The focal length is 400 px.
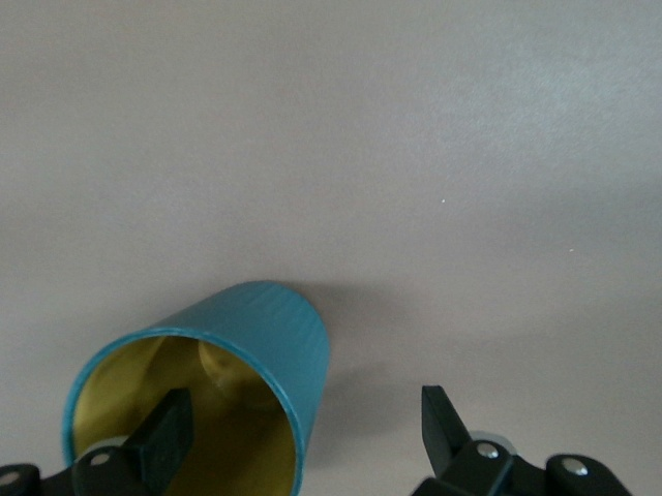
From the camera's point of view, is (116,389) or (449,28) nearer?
(116,389)

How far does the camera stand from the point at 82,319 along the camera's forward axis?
232 millimetres

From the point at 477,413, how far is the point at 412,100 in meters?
0.168

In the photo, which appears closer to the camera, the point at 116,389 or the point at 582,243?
the point at 116,389

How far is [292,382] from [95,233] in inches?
6.36

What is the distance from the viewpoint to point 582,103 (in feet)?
0.636

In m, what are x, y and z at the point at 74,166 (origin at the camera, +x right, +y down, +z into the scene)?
(-0.146, -0.047, 0.224)

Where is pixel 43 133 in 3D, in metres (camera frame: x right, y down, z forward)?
(-0.164, -0.066, 0.224)

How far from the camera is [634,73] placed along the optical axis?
0.190 meters

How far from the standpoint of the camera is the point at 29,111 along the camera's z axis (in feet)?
0.734

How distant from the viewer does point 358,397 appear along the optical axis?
0.219 m

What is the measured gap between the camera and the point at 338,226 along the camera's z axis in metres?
0.212

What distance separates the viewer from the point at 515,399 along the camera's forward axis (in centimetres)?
21.0

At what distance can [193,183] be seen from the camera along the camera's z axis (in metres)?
0.218

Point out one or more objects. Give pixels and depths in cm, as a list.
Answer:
- cup (248, 351): 12.6 cm

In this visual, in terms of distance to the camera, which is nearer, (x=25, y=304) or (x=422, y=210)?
(x=422, y=210)

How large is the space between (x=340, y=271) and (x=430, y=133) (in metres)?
0.084

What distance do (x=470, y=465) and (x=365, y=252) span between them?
0.412 ft
